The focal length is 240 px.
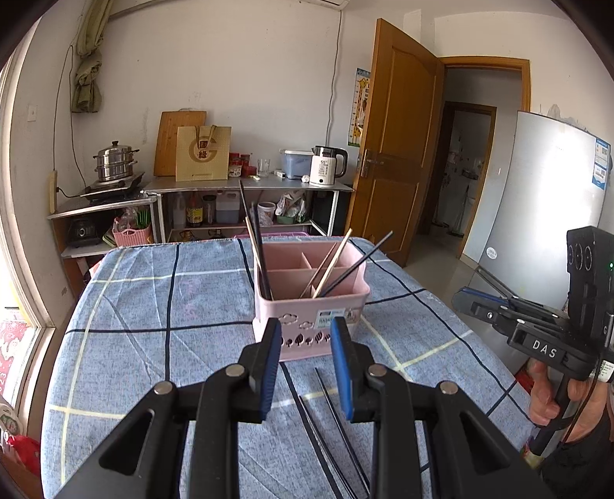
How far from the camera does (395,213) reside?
5.785 feet

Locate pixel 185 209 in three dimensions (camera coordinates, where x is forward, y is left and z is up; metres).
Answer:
(1.396, 0.778, 0.267)

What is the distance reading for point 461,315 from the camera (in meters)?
0.99

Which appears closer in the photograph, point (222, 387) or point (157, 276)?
point (222, 387)

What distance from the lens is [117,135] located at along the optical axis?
108.3cm

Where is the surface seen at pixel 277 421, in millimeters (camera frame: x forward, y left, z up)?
(227, 34, -201)

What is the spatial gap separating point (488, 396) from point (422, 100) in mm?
1849

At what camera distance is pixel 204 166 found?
122.5 cm

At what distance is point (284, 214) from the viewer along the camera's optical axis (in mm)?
1684

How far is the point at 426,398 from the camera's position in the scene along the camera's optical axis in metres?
0.07

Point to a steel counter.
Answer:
[245,184]

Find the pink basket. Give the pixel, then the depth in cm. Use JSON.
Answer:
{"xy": [308, 303], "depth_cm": 28.2}

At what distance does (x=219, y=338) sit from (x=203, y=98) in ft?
5.11

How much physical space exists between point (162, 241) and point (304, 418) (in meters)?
1.23

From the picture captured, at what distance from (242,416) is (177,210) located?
1561 mm

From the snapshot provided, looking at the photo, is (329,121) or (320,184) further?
(329,121)

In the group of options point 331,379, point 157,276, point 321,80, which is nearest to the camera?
point 331,379

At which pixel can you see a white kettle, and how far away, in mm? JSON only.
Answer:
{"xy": [327, 166], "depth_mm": 1313}

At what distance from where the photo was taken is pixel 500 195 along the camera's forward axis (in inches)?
79.84

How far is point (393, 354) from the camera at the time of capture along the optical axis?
0.34 m
